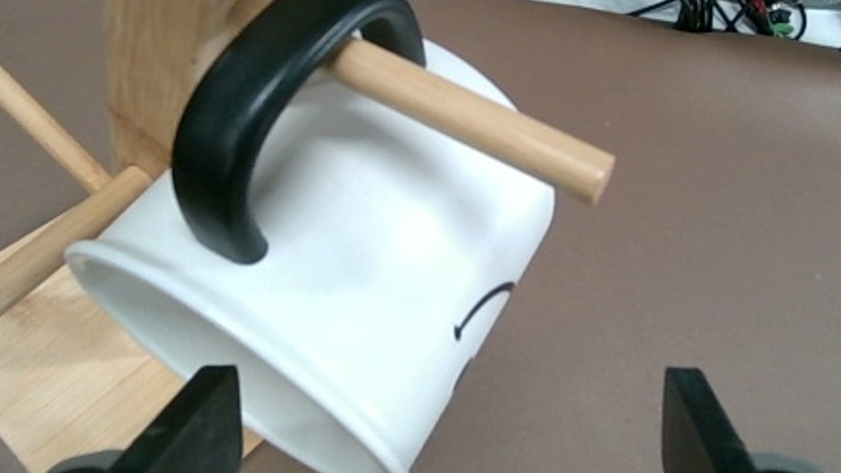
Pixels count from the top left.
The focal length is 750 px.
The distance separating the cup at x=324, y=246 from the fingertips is 5 cm.
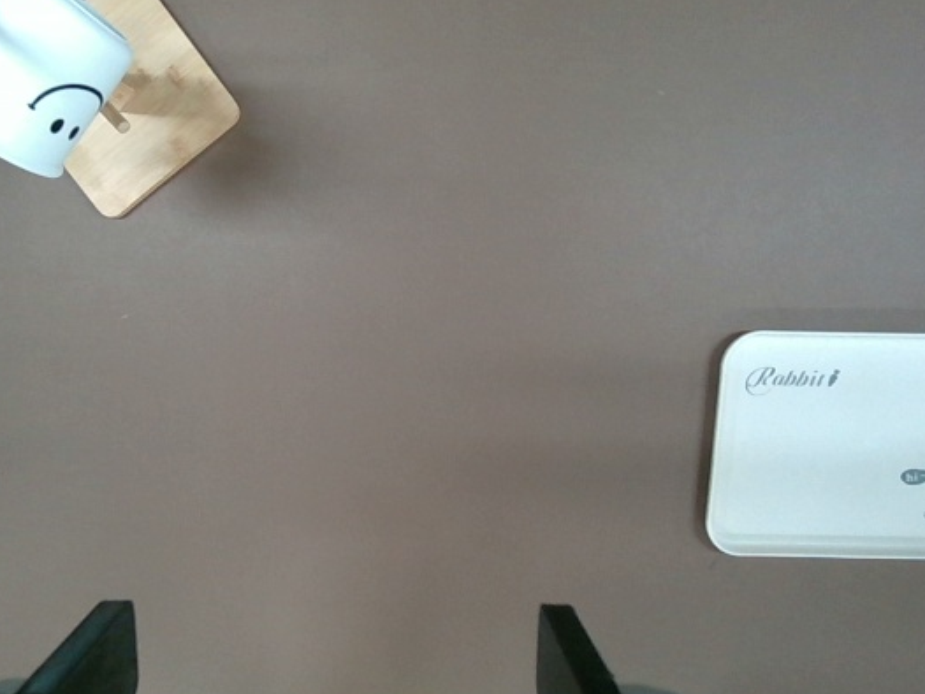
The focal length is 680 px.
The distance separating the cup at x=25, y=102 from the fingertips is 33 cm.
